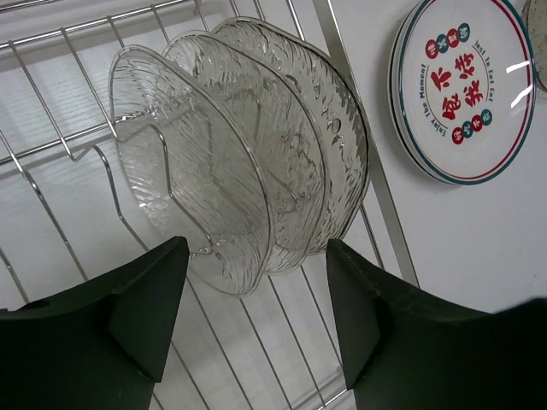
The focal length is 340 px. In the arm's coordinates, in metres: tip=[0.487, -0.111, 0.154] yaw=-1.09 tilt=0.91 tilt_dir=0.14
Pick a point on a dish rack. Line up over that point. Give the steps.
Dish rack: at (261, 350)
Where the gripper would land: (249, 243)
Gap right in the image: about 0.059 m
Gap up in the image: about -0.122 m
Image right, in the arm's axes = (cos(yaw), sin(yaw)) = (cos(-1.09), sin(-1.09)) = (0.462, -0.887)
Image up, in the arm's axes = (-sin(yaw), cos(yaw)) = (0.887, 0.462)
Move = gap right * image right + gap up * image up = 0.059 * (0.462, -0.887) + (-0.122) * (0.887, 0.462) = (-0.081, -0.109) m
New position = tip + move = (0.487, -0.111) + (-0.081, -0.109) = (0.406, -0.220) m
Distance to move = sqrt((-0.081)^2 + (-0.109)^2) = 0.136 m
Lined up to begin with (within 0.02 m)? 0.136 >= 0.02, so no
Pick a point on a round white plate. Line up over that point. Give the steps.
Round white plate: at (466, 91)
Where the gripper would land: (249, 243)
Gap right in the image: about 0.285 m
Gap up in the image: about 0.132 m
Image right, in the arm's axes = (cos(yaw), sin(yaw)) = (cos(-1.09), sin(-1.09)) = (0.462, -0.887)
Image up, in the arm's axes = (-sin(yaw), cos(yaw)) = (0.887, 0.462)
Move = gap right * image right + gap up * image up = 0.285 * (0.462, -0.887) + 0.132 * (0.887, 0.462) = (0.249, -0.192) m
New position = tip + move = (0.487, -0.111) + (0.249, -0.192) = (0.736, -0.303) m
Distance to move = sqrt(0.249^2 + (-0.192)^2) = 0.314 m
Lined up to begin with (within 0.02 m)? 0.314 >= 0.02, so no
